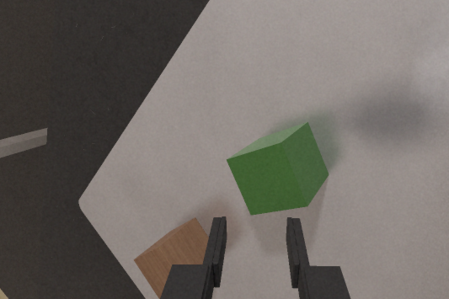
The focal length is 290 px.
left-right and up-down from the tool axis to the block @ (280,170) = Right by 0.014 m, then up by 0.010 m
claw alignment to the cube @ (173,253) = Left by 0.080 m, then down by 0.106 m
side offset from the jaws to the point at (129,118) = Left by 0.141 m
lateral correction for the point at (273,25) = Right
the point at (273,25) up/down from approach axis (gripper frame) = Up by 0.095 m
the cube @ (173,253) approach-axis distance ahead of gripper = 0.096 m
